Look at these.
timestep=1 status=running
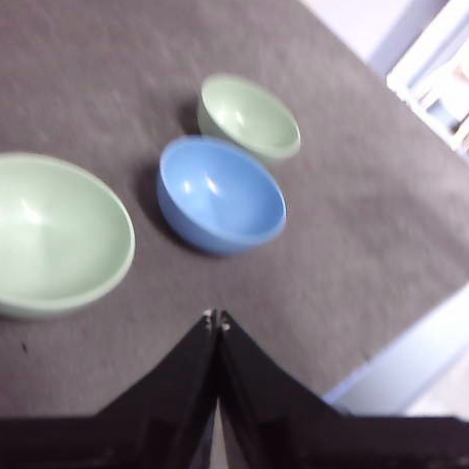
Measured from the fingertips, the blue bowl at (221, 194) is 400 mm away.
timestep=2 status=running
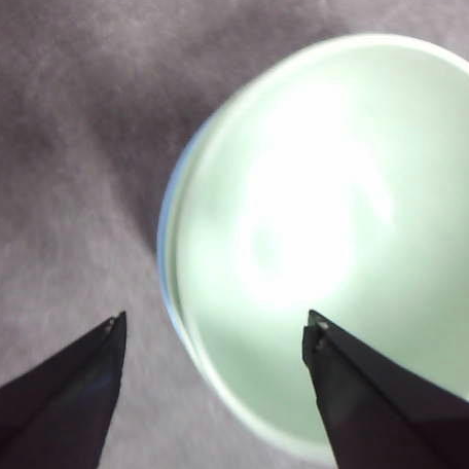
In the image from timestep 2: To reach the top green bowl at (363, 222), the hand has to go right.
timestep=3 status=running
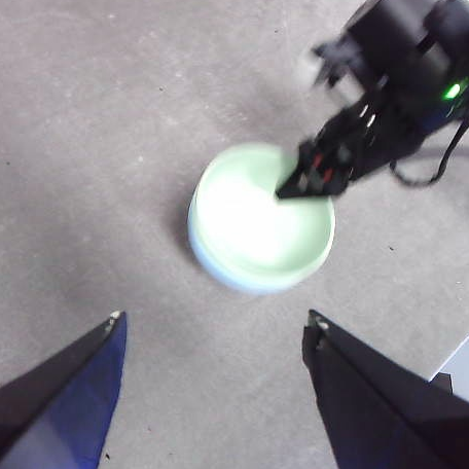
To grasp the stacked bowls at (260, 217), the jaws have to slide right.
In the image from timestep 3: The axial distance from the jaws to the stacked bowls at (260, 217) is 348 mm.
